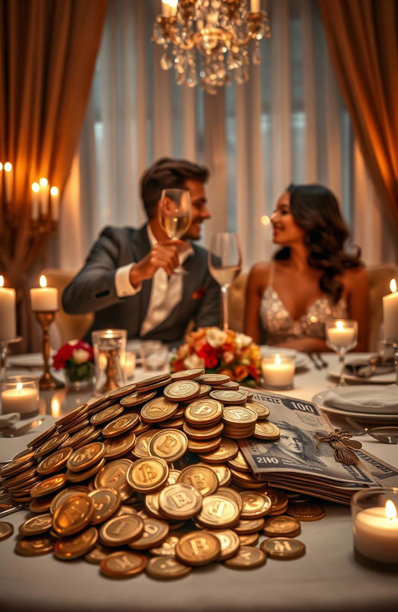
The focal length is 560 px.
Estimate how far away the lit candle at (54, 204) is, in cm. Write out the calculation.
Endpoints: (54, 186), (55, 221)
Actual span: about 22.7 cm
Span in the image = sqrt((55 - 54)^2 + (221 - 186)^2) = 35 px
Depth = focal length * actual span / span in the image = 560 * 22.7 / 35 = 363.2 cm
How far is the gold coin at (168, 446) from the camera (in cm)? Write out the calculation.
Endpoints: (148, 446), (187, 446)
Actual span: about 5.0 cm
Span in the image = 187 - 148 = 39 px
Depth = focal length * actual span / span in the image = 560 * 5.0 / 39 = 71.8 cm
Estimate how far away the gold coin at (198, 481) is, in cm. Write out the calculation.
Endpoints: (183, 469), (218, 488)
Actual span: about 4.7 cm
Span in the image = sqrt((218 - 183)^2 + (488 - 469)^2) = 40 px
Depth = focal length * actual span / span in the image = 560 * 4.7 / 40 = 65.8 cm
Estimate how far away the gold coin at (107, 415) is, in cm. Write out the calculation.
Endpoints: (91, 424), (122, 406)
Actual span: about 5.0 cm
Span in the image = sqrt((122 - 91)^2 + (424 - 406)^2) = 36 px
Depth = focal length * actual span / span in the image = 560 * 5.0 / 36 = 77.8 cm
